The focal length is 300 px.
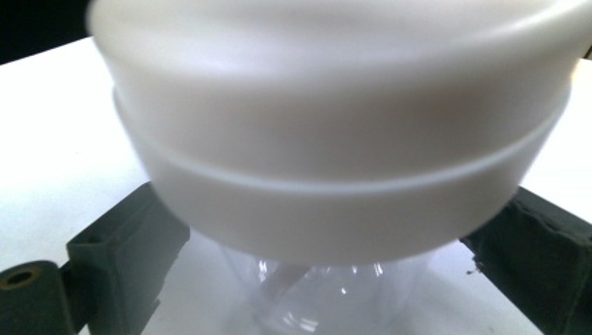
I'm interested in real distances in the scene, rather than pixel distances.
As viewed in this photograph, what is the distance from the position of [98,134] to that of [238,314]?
0.570ft

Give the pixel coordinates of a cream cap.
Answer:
[335,140]

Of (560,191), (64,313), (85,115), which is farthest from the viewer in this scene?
(85,115)

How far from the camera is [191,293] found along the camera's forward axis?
13.5cm

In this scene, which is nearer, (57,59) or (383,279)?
(383,279)

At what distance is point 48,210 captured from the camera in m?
0.172

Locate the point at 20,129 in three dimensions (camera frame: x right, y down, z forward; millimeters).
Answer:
(-208, -29, 228)

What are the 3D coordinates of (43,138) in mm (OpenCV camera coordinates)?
(-183, -21, 219)

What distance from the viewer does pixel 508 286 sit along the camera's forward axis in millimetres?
73

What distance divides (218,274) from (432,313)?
94mm

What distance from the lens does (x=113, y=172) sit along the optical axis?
0.628 feet

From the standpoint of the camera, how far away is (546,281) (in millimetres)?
64

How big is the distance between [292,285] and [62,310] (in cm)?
9.5

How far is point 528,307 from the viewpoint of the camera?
69mm

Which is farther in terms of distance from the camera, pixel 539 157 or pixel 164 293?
pixel 539 157

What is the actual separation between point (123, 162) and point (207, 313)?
0.398 feet

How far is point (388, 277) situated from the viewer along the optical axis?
0.128 metres

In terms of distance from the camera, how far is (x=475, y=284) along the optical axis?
13.0cm
